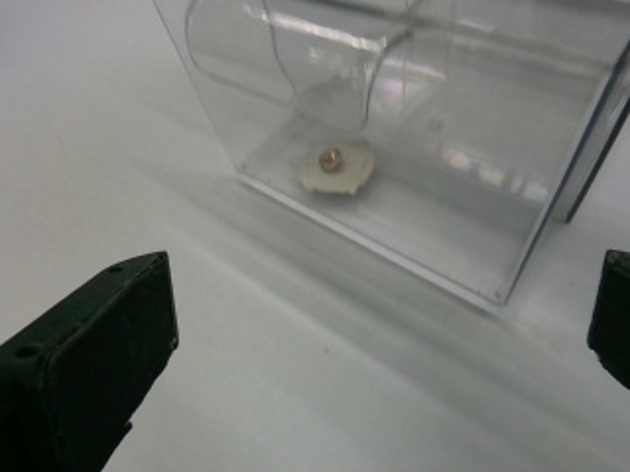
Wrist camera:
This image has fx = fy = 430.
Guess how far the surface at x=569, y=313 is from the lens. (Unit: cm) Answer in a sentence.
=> The camera sees the surface at x=569, y=313 at a depth of 15.2 centimeters.
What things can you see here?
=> I can see a clear plastic container, a small off-white piece with a brownish bead-like bit on it, a pale surface, and dark gripper fingers at the edges.
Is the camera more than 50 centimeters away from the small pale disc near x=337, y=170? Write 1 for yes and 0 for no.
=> 0
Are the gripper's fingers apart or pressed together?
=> They are apart, with one at the left edge and the other at the right.
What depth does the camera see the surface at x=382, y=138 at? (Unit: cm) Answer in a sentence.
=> The surface at x=382, y=138 appears at a camera distance of 22.1 centimeters.
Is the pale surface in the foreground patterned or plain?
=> It looks plain, with only soft streaks of light and shadow across it.
